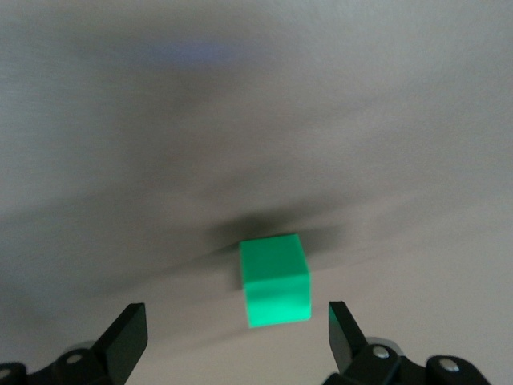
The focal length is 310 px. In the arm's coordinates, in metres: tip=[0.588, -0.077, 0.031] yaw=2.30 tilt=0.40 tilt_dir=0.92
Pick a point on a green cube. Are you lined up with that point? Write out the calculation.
Green cube: pixel (276, 279)
Where the gripper would land: (235, 253)
Offset right in the picture ≈ 0.020 m
Offset up in the picture ≈ 0.014 m (as if seen from straight overhead; perspective puts the point's pixel below the landing spot)
Picture right, in the arm's axes = (cos(yaw), sin(yaw)) = (cos(2.30), sin(2.30)) = (-0.666, 0.746)
Picture up, in the arm's axes = (-sin(yaw), cos(yaw)) = (-0.746, -0.666)
Move = offset right · picture right + offset up · picture up = 0.020 · (-0.666, 0.746) + 0.014 · (-0.746, -0.666) = (-0.024, 0.006) m
Target = tip + move = (0.588, -0.077) + (-0.024, 0.006) = (0.564, -0.071) m
Length of the move = √((-0.024)² + 0.006²) = 0.025 m
Lined up (within 0.02 m)? 0.025 ≥ 0.02, so no
